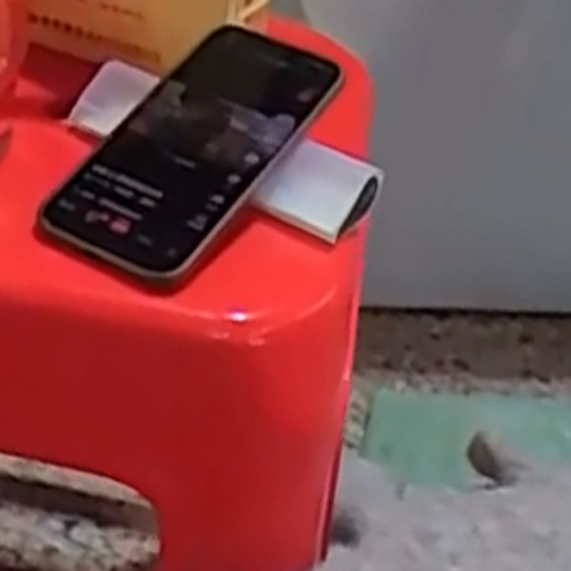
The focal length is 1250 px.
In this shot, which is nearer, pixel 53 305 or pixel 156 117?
pixel 53 305

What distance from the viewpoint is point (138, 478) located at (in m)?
0.55

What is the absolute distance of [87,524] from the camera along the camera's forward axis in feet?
3.35

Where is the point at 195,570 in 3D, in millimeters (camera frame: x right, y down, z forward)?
(-41, 129, 570)

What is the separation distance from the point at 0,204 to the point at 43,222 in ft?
0.10

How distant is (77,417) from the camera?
53.3 centimetres

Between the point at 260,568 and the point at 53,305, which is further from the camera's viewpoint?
the point at 260,568

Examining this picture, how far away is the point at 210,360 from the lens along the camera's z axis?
0.52 metres

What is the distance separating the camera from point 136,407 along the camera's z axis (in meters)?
0.53

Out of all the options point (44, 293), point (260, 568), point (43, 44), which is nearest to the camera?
point (44, 293)

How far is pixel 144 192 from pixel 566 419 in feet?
2.38

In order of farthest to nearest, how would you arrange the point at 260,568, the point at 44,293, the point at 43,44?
the point at 43,44 → the point at 260,568 → the point at 44,293

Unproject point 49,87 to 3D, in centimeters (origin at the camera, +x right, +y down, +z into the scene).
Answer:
(-12.2, -10.3, 64.3)

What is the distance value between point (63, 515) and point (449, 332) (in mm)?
449

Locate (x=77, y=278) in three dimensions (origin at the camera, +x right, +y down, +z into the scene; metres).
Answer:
(-0.087, -0.003, 0.520)

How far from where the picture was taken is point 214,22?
614mm

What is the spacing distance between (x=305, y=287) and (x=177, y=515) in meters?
0.12

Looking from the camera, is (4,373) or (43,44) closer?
(4,373)

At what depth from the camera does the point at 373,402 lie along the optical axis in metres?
1.19

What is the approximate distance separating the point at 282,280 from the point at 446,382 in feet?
2.22

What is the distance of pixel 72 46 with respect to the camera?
2.131 ft

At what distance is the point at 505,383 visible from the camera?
1.22 m
